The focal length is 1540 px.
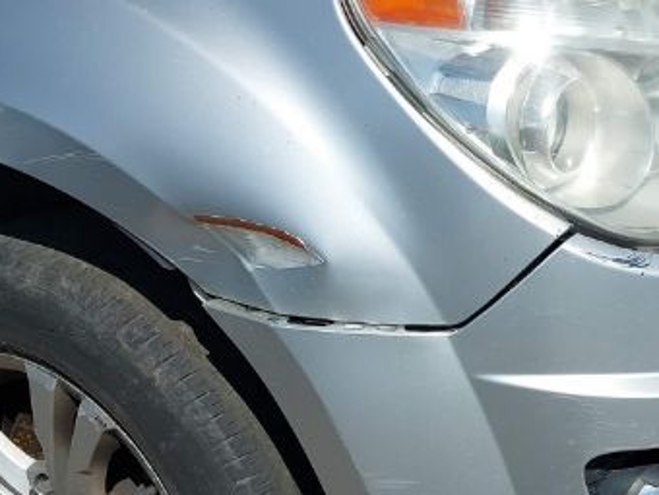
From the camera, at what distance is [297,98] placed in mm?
1829

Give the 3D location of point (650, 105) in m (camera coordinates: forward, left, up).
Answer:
(1.87, -0.39, 0.17)

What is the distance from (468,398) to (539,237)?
0.21 metres

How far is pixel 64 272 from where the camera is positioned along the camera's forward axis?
216 cm

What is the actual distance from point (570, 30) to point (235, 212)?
0.46 meters

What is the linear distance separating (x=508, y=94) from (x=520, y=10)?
117 millimetres

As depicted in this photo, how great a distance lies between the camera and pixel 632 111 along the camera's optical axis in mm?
1855

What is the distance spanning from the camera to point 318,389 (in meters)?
1.85

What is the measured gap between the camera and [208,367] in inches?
80.2

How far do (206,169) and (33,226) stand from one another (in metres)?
0.47

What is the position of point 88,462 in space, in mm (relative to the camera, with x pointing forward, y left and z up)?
(2242, 346, -310)

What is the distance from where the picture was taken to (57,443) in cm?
228

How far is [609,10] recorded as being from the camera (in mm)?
1881

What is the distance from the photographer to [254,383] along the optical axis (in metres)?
2.02

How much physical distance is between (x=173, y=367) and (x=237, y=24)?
1.50 ft

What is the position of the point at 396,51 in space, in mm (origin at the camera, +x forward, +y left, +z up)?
(1845, -80, 230)

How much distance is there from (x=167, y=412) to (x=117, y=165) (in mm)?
333

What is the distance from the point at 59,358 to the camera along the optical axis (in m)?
2.17
